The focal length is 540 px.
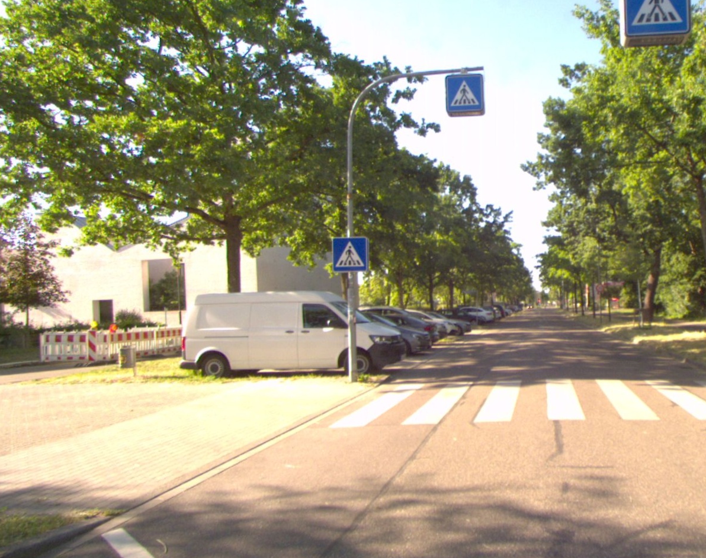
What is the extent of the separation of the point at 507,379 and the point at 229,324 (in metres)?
6.71

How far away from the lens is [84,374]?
18.9 m

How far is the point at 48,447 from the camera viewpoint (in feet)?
28.7

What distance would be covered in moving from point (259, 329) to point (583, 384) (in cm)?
768

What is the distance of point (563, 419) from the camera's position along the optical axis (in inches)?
282

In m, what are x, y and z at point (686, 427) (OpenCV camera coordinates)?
(4.37, 1.96, 6.12)

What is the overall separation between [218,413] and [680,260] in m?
35.3

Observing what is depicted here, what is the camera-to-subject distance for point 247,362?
1393 cm

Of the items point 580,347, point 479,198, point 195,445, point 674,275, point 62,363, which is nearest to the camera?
point 195,445

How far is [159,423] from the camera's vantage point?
32.5 ft

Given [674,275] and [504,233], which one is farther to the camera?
[504,233]

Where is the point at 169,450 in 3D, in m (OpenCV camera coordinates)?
(-2.14, 2.20, 7.80)

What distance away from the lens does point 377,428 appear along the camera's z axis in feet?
26.0

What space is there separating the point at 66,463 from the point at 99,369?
13.7m

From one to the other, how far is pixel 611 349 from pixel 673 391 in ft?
31.9

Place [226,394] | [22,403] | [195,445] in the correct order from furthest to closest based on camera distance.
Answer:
[22,403], [226,394], [195,445]

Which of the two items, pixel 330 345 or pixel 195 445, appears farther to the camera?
pixel 330 345

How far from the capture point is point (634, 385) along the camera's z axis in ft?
32.4

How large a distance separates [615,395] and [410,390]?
4367mm

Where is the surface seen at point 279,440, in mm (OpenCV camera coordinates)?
(-856, 2190, 7843)

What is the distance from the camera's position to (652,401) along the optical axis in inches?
313

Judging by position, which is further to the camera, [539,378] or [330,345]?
[330,345]

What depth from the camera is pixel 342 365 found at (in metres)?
12.9
